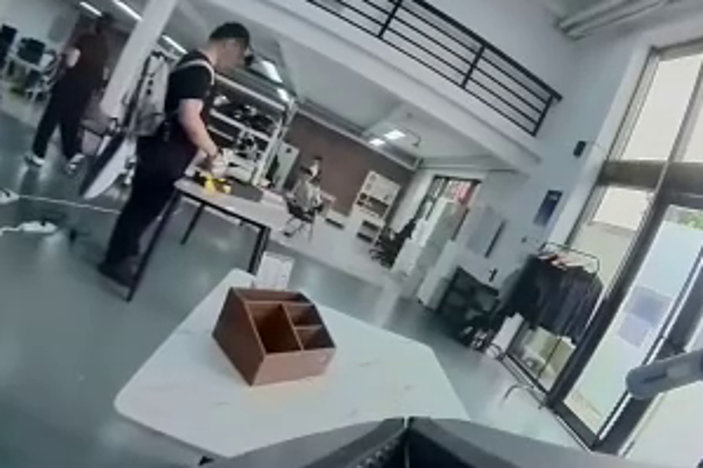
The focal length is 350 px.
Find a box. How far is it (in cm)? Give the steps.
Location: (273, 335)
Edge pixels: (212, 335), (330, 335)
Size in the image = 330 - 212 = 118 px
True size ≈ 24.4 cm
Distance from the camera = focal length · true size / size in the image = 350 · 24.4 / 118 = 72.4 cm
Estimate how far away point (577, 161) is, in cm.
398.2
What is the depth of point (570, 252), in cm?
356.7
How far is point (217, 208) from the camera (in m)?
1.806
